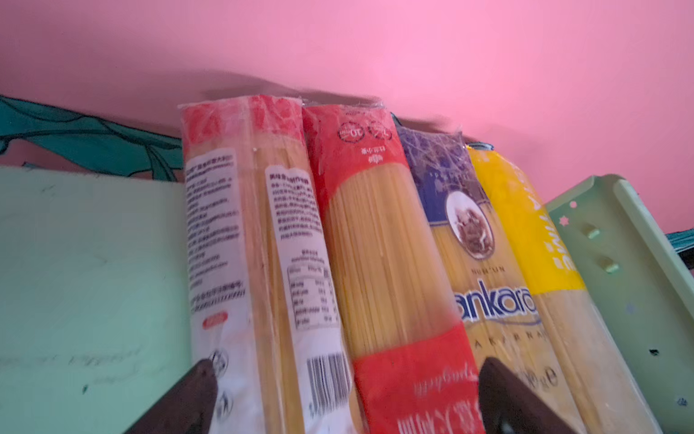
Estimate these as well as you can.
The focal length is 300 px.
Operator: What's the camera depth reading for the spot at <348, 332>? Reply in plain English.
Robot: The range from the camera to the spot at <348, 332> is 17.3 centimetres.
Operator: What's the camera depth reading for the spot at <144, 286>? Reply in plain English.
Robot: The range from the camera to the spot at <144, 286> is 16.9 centimetres.
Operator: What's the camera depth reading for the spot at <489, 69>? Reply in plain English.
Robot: The range from the camera to the spot at <489, 69> is 27.3 centimetres.
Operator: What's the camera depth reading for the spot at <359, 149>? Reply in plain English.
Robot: The range from the camera to the spot at <359, 149> is 22.3 centimetres.
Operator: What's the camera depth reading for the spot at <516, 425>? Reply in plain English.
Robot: The range from the camera to the spot at <516, 425> is 7.8 centimetres.
